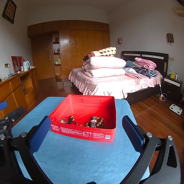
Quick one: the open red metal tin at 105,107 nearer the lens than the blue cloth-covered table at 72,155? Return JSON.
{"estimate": false}
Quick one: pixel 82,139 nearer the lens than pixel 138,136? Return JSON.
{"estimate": false}
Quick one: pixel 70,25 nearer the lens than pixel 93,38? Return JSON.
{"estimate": true}
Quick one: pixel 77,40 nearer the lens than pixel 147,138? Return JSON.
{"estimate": false}
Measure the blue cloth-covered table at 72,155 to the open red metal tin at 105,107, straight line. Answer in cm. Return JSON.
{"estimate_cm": 30.7}
